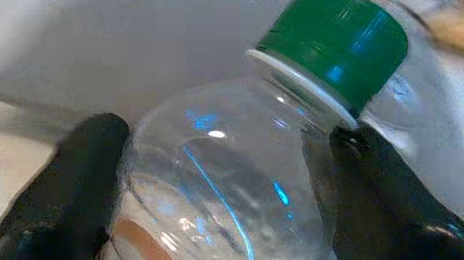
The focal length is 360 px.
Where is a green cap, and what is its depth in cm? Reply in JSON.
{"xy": [338, 43], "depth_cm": 7.4}
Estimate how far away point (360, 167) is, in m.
0.074
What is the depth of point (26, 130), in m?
0.343
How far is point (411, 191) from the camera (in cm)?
6.7
